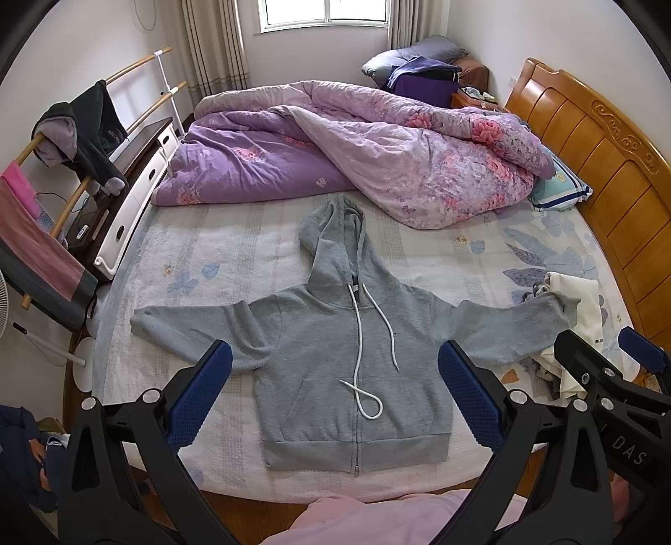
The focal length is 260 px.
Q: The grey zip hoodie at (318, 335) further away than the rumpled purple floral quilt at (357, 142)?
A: no
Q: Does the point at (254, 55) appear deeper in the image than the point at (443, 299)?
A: yes
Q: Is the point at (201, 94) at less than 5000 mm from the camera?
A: yes
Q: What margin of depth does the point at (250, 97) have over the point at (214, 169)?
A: It's 199 mm farther away.
